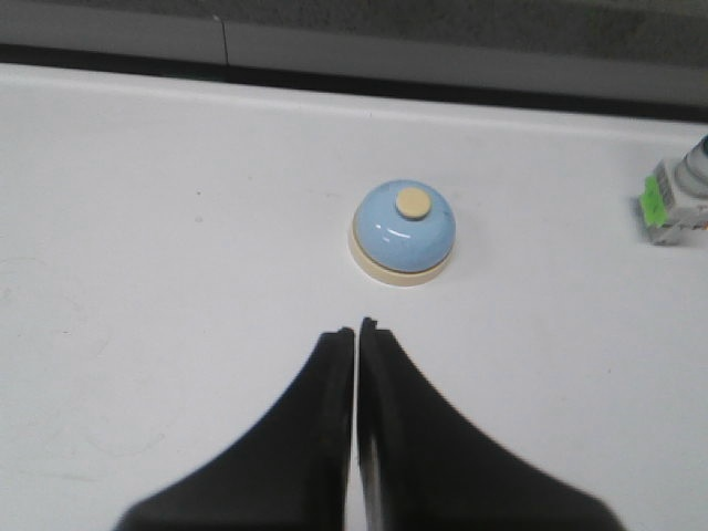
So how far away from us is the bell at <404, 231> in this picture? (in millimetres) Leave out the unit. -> 301
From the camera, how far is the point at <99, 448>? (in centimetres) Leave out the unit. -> 26.2
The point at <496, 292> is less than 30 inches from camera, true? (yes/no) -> yes
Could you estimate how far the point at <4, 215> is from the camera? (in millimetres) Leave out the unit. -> 317
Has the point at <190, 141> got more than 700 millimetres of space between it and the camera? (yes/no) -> no
